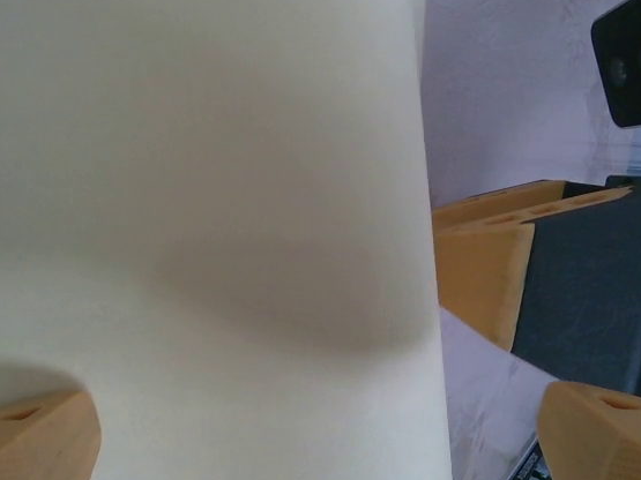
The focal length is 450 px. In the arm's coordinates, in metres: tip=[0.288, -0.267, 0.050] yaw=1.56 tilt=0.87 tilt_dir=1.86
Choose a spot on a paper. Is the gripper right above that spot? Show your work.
Paper: pixel (188, 219)
Going straight down, the gripper lands at: (212, 352)
Offset right in the picture: about -0.005 m
Offset up in the picture: about 0.035 m
Picture right, in the arm's axes = (cos(yaw), sin(yaw)) = (cos(1.56), sin(1.56)) = (0.011, 1.000)
Picture up, in the arm's axes = (-sin(yaw), cos(yaw)) = (-1.000, 0.011)
Move = offset right * picture right + offset up * picture up = -0.005 * (0.011, 1.000) + 0.035 * (-1.000, 0.011) = (-0.035, -0.005) m
Goal = tip + move = (0.288, -0.267) + (-0.035, -0.005) = (0.253, -0.272) m
Length of the move = sqrt((-0.035)^2 + (-0.005)^2) = 0.035 m
Lined up (within 0.02 m)? 0.035 >= 0.02, so no
